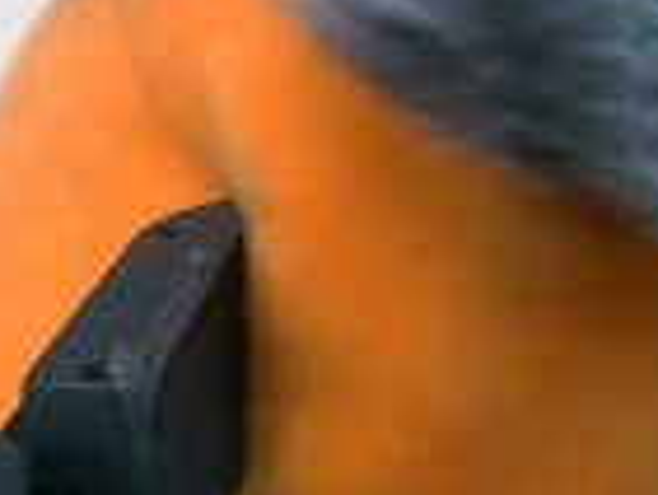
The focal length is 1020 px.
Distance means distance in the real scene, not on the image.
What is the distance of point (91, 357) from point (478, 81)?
32 millimetres

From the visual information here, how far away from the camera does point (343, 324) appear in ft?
0.273

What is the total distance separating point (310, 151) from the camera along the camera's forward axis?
3.27 inches

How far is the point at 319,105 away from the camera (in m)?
0.083

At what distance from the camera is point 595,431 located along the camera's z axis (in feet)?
0.270

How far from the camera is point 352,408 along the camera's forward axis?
83 millimetres

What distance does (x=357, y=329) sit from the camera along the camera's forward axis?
83 millimetres

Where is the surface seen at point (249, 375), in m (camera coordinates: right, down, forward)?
(-0.006, 0.011, 0.088)

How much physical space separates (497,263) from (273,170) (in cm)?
2.0

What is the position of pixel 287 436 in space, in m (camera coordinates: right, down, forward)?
(-0.003, 0.016, 0.086)

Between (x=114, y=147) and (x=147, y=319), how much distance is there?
30 mm

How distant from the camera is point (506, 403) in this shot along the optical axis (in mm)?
80

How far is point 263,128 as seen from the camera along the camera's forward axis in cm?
8.5

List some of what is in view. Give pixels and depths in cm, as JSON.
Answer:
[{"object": "orange ball", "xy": [441, 254], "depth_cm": 7.9}]
